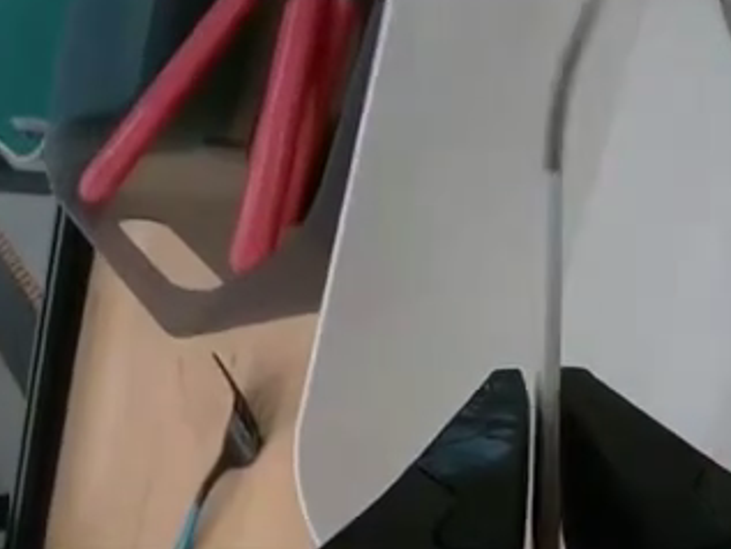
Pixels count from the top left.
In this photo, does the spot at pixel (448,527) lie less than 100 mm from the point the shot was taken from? Yes.
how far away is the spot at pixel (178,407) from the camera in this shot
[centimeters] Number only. 40.4
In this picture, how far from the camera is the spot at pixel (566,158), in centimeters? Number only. 20.1
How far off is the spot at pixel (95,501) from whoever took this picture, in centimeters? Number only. 48.3
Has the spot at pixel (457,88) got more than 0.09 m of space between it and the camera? Yes.
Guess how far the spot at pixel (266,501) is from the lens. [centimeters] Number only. 34.1
